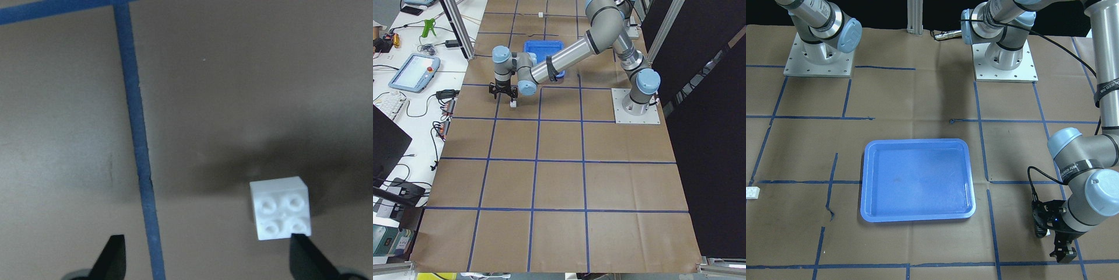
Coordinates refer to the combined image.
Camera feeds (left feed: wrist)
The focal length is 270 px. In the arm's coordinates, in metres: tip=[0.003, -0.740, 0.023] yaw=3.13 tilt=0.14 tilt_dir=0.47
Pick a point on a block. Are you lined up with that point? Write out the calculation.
Block: at (280, 208)
Where the gripper would land: (211, 214)
Error right in the image ≈ 0.042 m
Error up in the image ≈ 0.015 m
Image right, in the arm's axes = (cos(yaw), sin(yaw)) = (cos(3.13), sin(3.13)) = (-1.000, 0.012)
Image up, in the arm's axes = (-sin(yaw), cos(yaw)) = (-0.012, -1.000)
Move = error right · image right + error up · image up = 0.042 · (-1.000, 0.012) + 0.015 · (-0.012, -1.000) = (-0.042, -0.014) m
New position = tip + move = (0.003, -0.740) + (-0.042, -0.014) = (-0.039, -0.754) m
Length of the move = √((-0.042)² + (-0.014)²) = 0.044 m
Lined up (within 0.02 m)? 0.044 ≥ 0.02, so no
